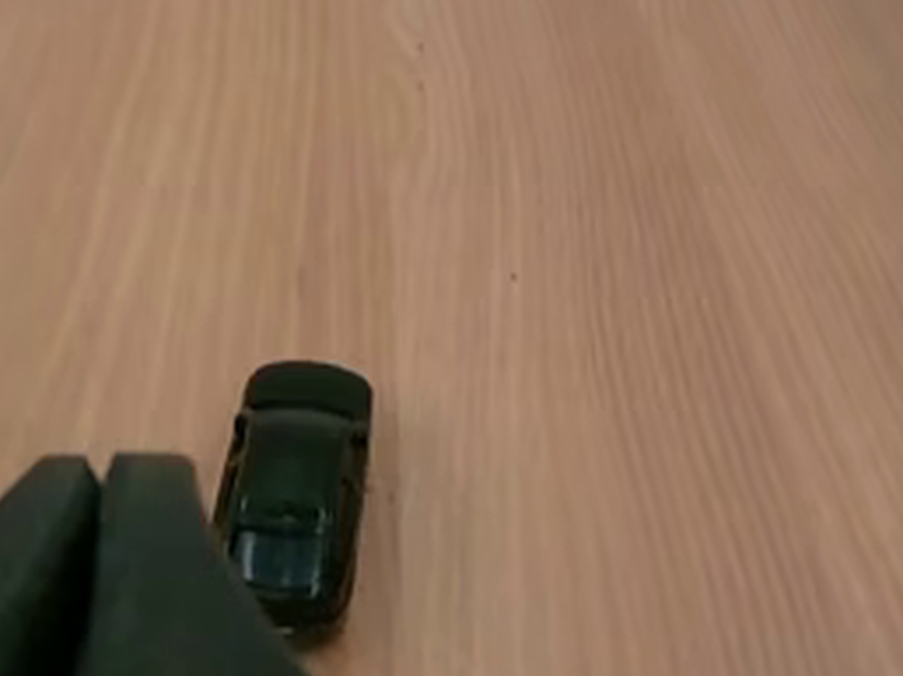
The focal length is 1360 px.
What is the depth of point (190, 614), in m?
0.086
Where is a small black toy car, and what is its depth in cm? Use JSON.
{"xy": [292, 499], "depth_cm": 25.1}
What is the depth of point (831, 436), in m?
0.294
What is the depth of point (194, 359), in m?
0.314
